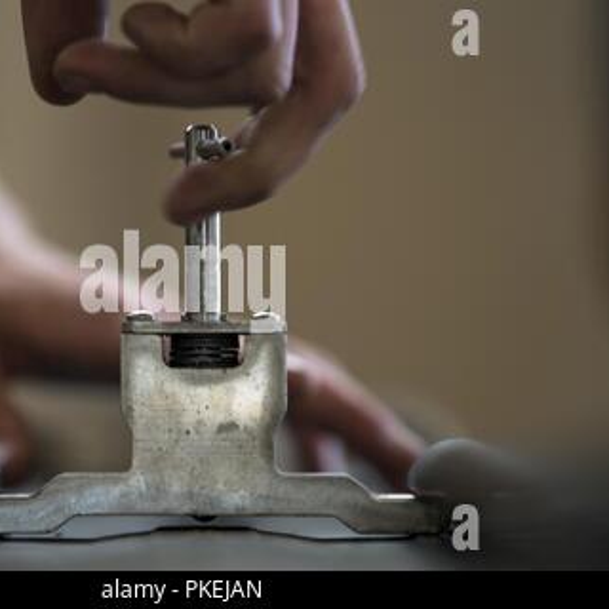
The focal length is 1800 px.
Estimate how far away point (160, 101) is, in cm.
59.4
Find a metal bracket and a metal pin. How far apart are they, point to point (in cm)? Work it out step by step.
Metal bracket: at (204, 451), depth ≈ 54.3 cm
Metal pin: at (202, 231), depth ≈ 56.3 cm
Difference in the image plane ≈ 6.8 cm
Depth difference = 56.3 - 54.3 = 2.0 cm
Total distance = √(difference in the image plane² + depth difference²) = √(6.8² + 2.0²) = 7.1 cm
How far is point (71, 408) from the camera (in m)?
0.599
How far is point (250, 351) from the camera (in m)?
0.544
